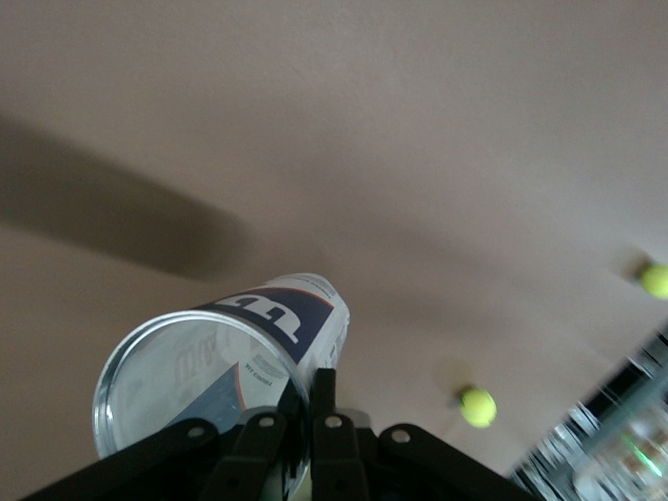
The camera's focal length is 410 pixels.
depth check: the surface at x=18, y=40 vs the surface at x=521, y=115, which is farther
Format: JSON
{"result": "surface at x=521, y=115"}
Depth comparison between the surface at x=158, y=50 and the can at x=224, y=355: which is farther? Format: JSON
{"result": "surface at x=158, y=50"}
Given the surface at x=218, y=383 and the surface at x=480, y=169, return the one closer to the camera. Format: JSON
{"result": "surface at x=218, y=383"}
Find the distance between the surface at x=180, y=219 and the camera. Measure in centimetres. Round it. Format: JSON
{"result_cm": 36}
